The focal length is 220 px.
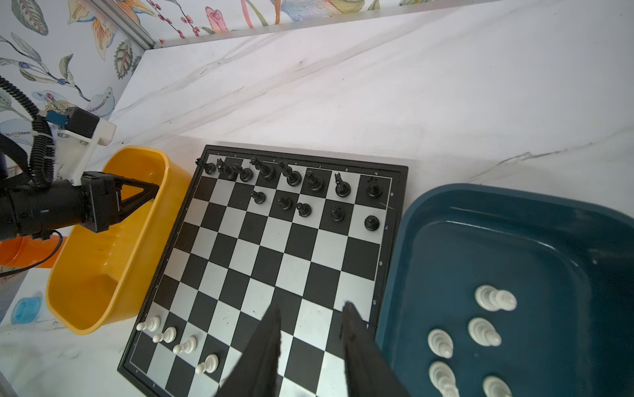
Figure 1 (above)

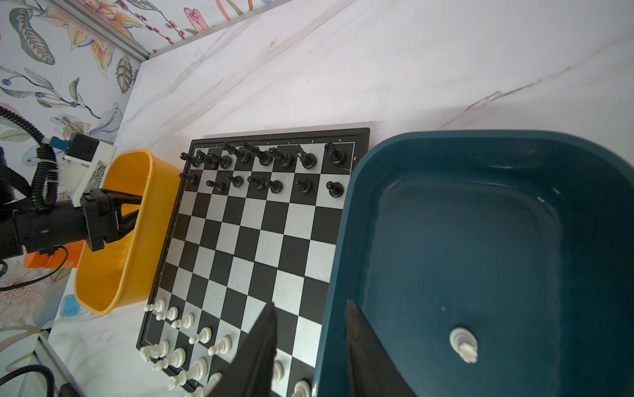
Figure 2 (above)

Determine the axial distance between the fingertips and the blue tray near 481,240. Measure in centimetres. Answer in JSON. {"result_cm": 8.6}
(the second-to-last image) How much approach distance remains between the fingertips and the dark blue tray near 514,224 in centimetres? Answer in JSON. {"result_cm": 10.5}
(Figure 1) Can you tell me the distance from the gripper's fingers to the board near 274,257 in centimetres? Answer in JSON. {"result_cm": 18.2}
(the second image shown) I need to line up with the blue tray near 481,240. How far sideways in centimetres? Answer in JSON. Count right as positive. {"right_cm": 14.9}
